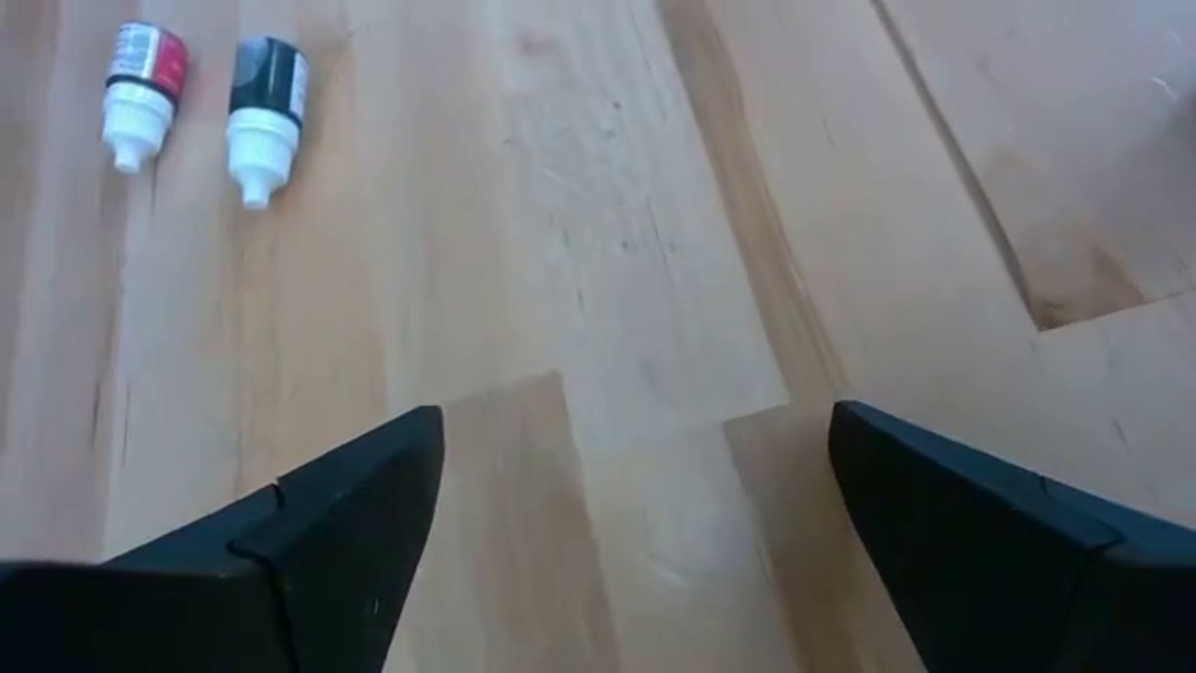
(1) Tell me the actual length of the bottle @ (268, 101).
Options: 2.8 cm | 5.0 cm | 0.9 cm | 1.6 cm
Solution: 5.0 cm
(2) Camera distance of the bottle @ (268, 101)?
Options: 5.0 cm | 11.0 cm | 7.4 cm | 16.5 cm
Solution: 16.5 cm
